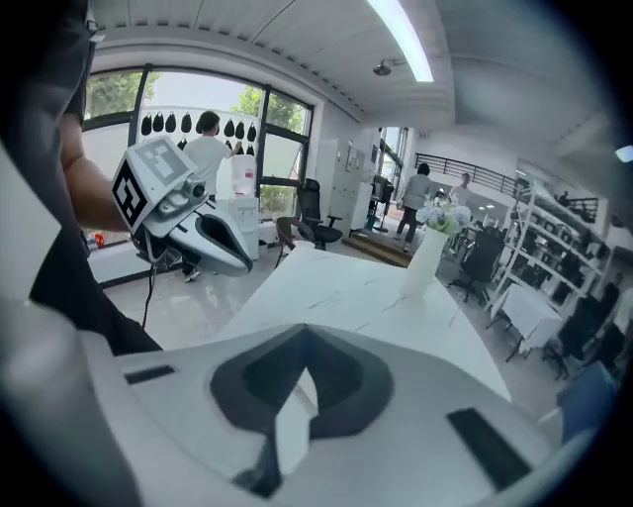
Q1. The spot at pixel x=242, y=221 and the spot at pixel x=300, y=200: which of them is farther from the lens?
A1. spot at pixel x=300, y=200

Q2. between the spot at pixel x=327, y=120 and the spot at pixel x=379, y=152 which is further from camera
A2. spot at pixel x=379, y=152

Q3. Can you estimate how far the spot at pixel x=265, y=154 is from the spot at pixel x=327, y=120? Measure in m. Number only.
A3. 1.30

